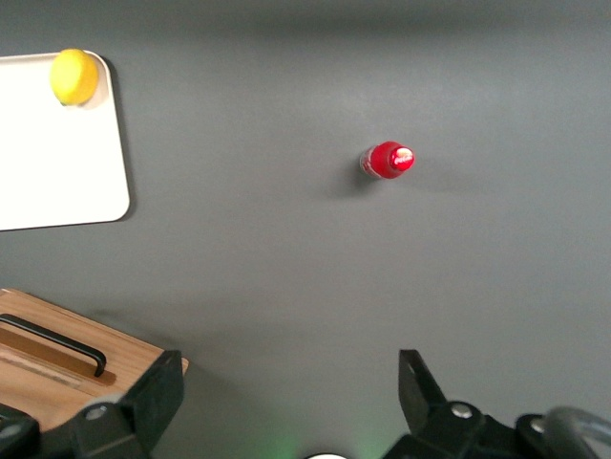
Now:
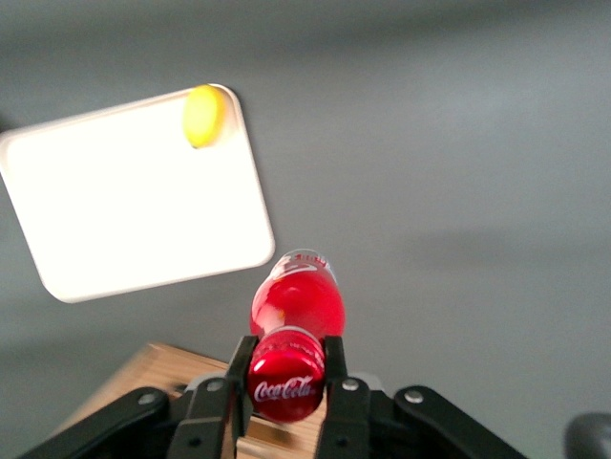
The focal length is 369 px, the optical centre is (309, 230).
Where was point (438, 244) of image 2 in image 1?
[276, 220]
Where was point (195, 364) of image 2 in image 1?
[42, 307]
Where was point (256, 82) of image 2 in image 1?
[129, 58]
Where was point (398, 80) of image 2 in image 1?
[250, 74]
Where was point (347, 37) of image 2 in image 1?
[210, 32]
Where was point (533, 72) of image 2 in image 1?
[360, 84]
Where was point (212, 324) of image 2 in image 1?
[67, 272]
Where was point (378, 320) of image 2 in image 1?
[219, 285]
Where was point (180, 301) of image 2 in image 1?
[39, 246]
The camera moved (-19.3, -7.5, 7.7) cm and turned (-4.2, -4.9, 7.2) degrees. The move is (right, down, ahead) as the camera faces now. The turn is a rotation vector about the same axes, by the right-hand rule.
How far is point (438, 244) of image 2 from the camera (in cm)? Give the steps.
Match in image 1: (276, 220)
Lens distortion: small
Corrected for the turn = (276, 220) rotated by (4.2, 4.9, -7.2) degrees = (305, 195)
Shift in x = 305 - 438 = -133 px
Pixels from centre = 305 - 309 = -4 px
Depth = (focal length * move right - pixels from centre * move ahead) / shift = (369 * (-19.3) - (-4) * 7.7) / (-133) = (-7121.7 - (-30.8)) / (-133) = -7090.9 / (-133) = 53.3 cm
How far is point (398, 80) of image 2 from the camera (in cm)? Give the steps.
Match in image 1: (250, 74)
Lens distortion: small
Corrected for the turn = (250, 74) rotated by (4.2, 4.9, -7.2) degrees = (259, 50)
Shift in x = 259 - 398 = -139 px
Pixels from centre = 259 - 309 = -50 px
Depth = (focal length * move right - pixels from centre * move ahead) / shift = (369 * (-19.3) - (-50) * 7.7) / (-139) = (-7121.7 - (-385)) / (-139) = -6736.7 / (-139) = 48.5 cm
